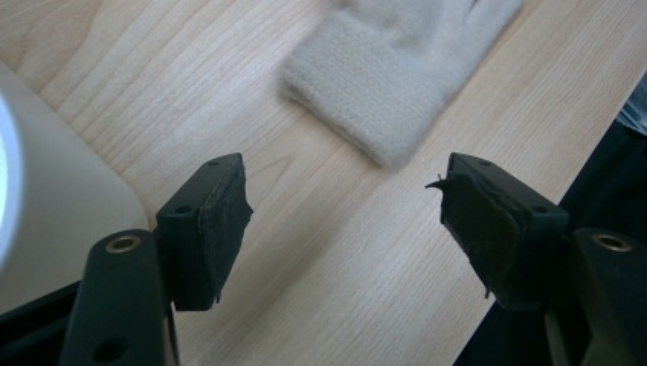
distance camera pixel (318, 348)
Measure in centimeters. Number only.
14.5
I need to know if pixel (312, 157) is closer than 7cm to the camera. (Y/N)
N
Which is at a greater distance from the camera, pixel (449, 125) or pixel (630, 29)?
pixel (630, 29)
